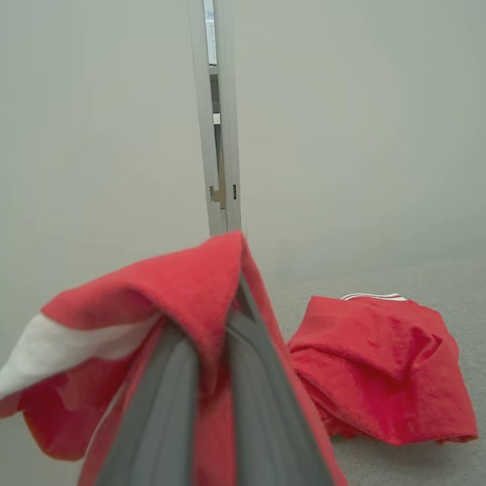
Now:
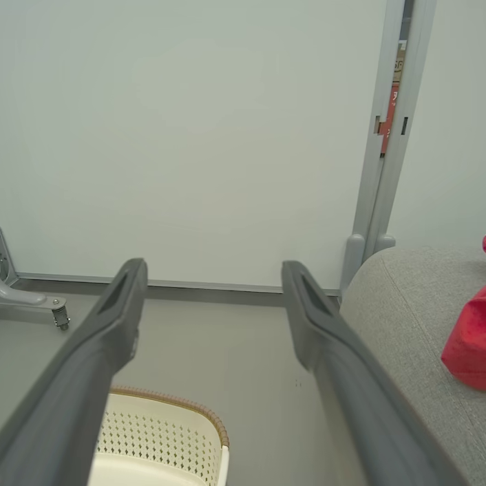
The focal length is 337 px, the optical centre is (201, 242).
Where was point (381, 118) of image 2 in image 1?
[214, 188]
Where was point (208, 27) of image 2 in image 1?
[40, 121]
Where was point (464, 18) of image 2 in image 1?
[259, 103]
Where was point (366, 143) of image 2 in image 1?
[207, 209]
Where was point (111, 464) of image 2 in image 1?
out of view
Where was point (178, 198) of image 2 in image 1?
[38, 286]
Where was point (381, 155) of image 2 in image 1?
[222, 217]
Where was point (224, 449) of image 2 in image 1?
out of view
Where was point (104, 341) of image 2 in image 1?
on the gripper
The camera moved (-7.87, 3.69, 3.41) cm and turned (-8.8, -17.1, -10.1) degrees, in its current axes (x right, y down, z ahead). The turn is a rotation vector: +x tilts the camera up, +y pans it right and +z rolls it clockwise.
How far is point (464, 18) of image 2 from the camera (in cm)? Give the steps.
In image 1: (259, 103)
Lens distortion: too large to triangulate
Estimated depth ~ 58.5 cm
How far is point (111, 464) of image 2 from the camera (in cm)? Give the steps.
In image 1: out of view, so can't triangulate
Estimated depth ~ 55.7 cm
